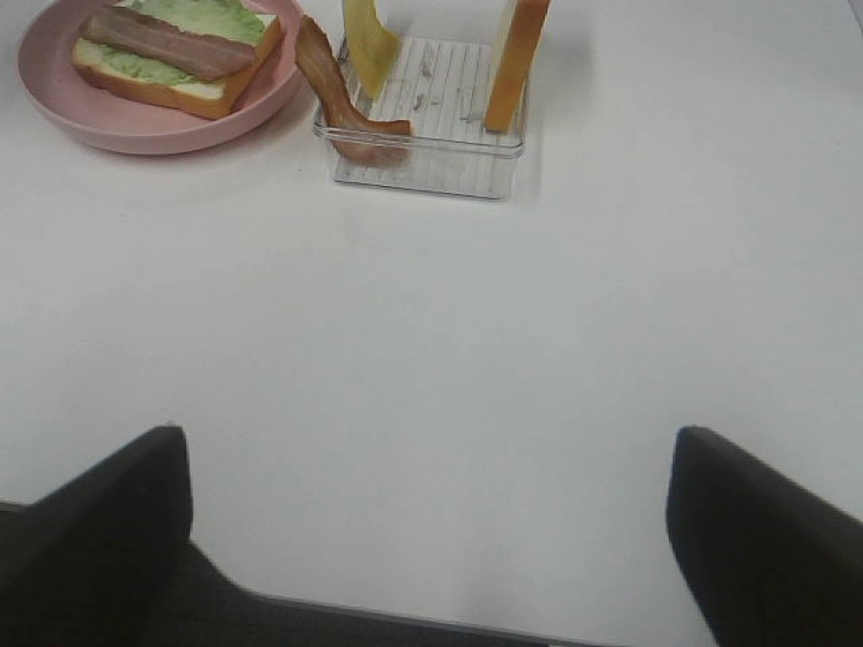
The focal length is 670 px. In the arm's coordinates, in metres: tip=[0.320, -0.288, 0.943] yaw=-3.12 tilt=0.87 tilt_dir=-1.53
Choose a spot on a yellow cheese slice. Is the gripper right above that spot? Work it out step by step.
Yellow cheese slice: at (372, 46)
Going straight down, the gripper lands at: (430, 596)
Offset right in the image ≈ -0.041 m
Offset up in the image ≈ 0.371 m
Image right, in the arm's axes = (cos(yaw), sin(yaw)) = (cos(-3.12), sin(-3.12)) = (-1.000, -0.022)
Image up, in the arm's axes = (-sin(yaw), cos(yaw)) = (0.022, -1.000)
Move = offset right × image right + offset up × image up = -0.041 × (-1.000, -0.022) + 0.371 × (0.022, -1.000) = (0.049, -0.370) m
New position = tip + move = (0.320, -0.288) + (0.049, -0.370) = (0.369, -0.658) m
Length of the move = √(0.049² + (-0.370)²) = 0.373 m
Lined up (within 0.02 m)? 0.373 ≥ 0.02, so no
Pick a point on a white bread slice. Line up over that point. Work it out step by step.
White bread slice: at (211, 100)
Going straight down, the gripper lands at: (430, 596)
Offset right in the image ≈ -0.146 m
Offset up in the image ≈ 0.309 m
Image right, in the arm's axes = (cos(yaw), sin(yaw)) = (cos(-3.12), sin(-3.12)) = (-1.000, -0.022)
Image up, in the arm's axes = (-sin(yaw), cos(yaw)) = (0.022, -1.000)
Move = offset right × image right + offset up × image up = -0.146 × (-1.000, -0.022) + 0.309 × (0.022, -1.000) = (0.153, -0.306) m
New position = tip + move = (0.320, -0.288) + (0.153, -0.306) = (0.473, -0.594) m
Length of the move = √(0.153² + (-0.306)²) = 0.342 m
Lined up before moving (within 0.02 m)? 0.342 ≥ 0.02, so no
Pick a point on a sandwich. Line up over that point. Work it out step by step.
Sandwich: at (184, 54)
Going straight down, the gripper lands at: (430, 596)
Offset right in the image ≈ -0.169 m
Offset up in the image ≈ 0.344 m
Image right, in the arm's axes = (cos(yaw), sin(yaw)) = (cos(-3.12), sin(-3.12)) = (-1.000, -0.022)
Image up, in the arm's axes = (-sin(yaw), cos(yaw)) = (0.022, -1.000)
Move = offset right × image right + offset up × image up = -0.169 × (-1.000, -0.022) + 0.344 × (0.022, -1.000) = (0.177, -0.340) m
New position = tip + move = (0.320, -0.288) + (0.177, -0.340) = (0.497, -0.628) m
Length of the move = √(0.177² + (-0.340)²) = 0.383 m
Lined up before moving (within 0.02 m)? 0.383 ≥ 0.02, so no
